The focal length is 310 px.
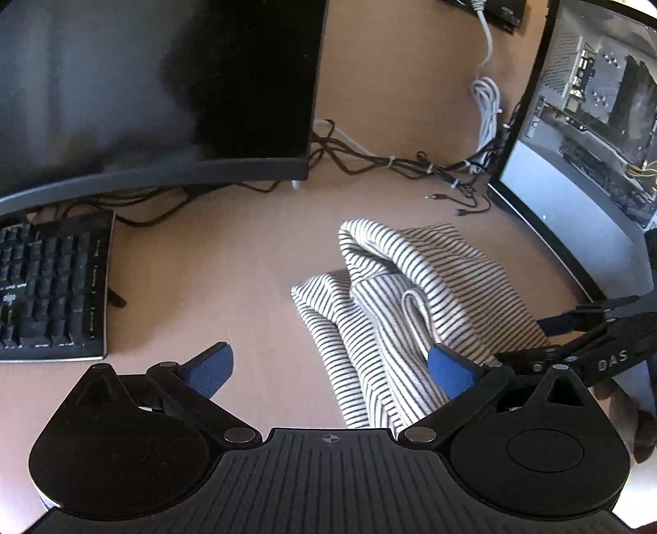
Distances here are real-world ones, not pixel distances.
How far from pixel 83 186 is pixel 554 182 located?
54.4 cm

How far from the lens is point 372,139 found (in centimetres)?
42.6

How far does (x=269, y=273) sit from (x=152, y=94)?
184 millimetres

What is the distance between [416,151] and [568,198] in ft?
0.821

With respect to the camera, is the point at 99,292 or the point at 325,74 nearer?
the point at 99,292

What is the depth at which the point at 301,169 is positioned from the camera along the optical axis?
0.230m

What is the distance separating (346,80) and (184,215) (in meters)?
0.272

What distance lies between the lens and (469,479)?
1.84 inches

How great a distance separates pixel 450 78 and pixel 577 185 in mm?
245

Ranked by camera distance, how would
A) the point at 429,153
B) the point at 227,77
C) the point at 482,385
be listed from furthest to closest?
the point at 429,153, the point at 227,77, the point at 482,385

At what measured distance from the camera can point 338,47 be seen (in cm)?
32.0

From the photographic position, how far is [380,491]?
0.151 feet

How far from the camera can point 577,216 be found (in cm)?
31.0

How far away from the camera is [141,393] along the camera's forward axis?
79 millimetres

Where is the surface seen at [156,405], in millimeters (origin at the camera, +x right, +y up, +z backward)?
(-52, -39, -79)

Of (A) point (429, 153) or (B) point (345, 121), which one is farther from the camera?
(A) point (429, 153)

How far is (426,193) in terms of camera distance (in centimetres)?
42.7

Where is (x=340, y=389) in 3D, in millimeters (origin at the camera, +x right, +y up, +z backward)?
(9, -75, -201)

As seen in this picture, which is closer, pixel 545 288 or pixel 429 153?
pixel 545 288

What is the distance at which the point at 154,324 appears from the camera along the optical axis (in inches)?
8.87

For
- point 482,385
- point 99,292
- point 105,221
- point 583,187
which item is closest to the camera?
point 482,385

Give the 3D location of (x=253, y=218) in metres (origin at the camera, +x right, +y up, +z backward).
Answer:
(-0.081, 0.065, -0.333)

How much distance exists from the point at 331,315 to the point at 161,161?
6.81 inches
